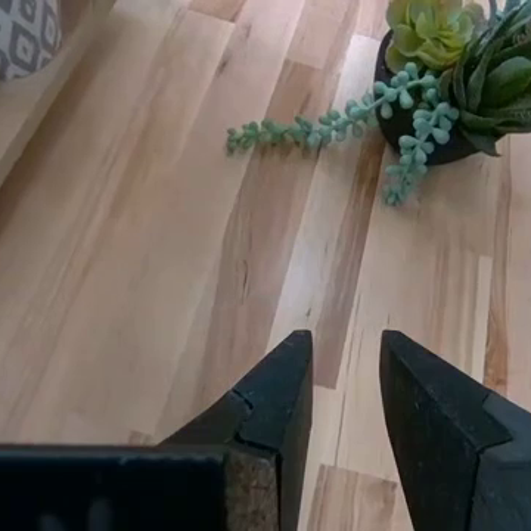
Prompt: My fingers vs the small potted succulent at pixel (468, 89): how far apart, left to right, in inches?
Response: 3.1 inches right

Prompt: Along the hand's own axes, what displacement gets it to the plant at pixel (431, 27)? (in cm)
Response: 6.4 centimeters right, 9.5 centimeters up, 22.5 centimeters forward

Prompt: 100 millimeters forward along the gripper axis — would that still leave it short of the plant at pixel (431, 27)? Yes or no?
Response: yes

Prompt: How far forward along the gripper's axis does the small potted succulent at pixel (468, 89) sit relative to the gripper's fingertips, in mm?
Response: 187 millimeters

